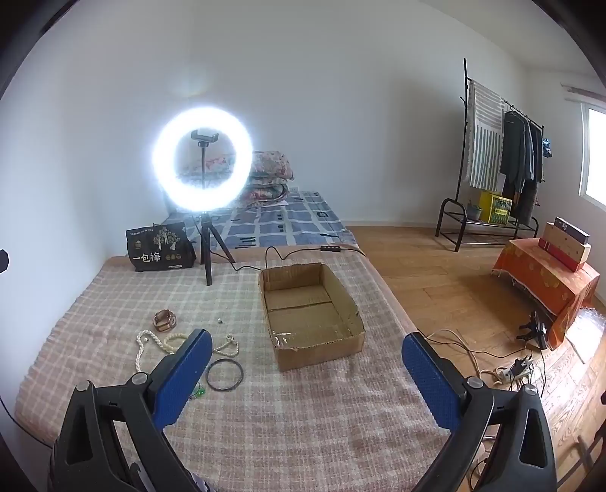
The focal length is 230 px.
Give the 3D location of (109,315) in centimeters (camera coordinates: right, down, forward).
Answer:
(-51.8, 14.0, 44.4)

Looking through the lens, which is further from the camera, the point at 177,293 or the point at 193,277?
the point at 193,277

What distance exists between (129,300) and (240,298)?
13.29 inches

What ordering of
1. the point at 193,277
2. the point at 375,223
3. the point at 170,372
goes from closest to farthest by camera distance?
the point at 170,372
the point at 193,277
the point at 375,223

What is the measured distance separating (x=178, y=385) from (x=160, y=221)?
137.6 cm

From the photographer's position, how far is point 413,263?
1.424m

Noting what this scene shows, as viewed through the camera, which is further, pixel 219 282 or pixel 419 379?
pixel 219 282

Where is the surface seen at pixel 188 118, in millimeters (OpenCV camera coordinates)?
(-279, -346, 428)

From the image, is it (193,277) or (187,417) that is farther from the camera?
(193,277)

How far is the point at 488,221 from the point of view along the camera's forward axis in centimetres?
159.2

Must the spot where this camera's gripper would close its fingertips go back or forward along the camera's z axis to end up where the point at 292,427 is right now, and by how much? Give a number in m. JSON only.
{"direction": "forward", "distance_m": 0.154}

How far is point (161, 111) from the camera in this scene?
0.965 m

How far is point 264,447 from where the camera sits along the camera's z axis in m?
0.252

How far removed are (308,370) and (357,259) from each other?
441 mm

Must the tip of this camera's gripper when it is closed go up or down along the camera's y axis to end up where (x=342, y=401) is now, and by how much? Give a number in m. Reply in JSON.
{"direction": "down", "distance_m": 0.186}

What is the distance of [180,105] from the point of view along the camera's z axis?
1.196 meters

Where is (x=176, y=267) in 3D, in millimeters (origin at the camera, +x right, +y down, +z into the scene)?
(-413, 15, 671)

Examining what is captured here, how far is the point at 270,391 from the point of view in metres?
0.342

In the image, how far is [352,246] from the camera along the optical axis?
0.852 meters

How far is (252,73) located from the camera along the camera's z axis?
1282 mm

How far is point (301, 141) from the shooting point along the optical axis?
1612 millimetres

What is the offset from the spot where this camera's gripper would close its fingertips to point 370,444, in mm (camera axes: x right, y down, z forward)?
(94, 226, 122)

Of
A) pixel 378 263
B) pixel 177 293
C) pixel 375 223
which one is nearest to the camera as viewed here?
pixel 177 293

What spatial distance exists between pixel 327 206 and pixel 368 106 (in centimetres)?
96.9

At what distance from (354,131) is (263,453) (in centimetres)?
193.5

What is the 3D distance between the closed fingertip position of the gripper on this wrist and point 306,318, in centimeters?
37.8

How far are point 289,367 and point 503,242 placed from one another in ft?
8.719
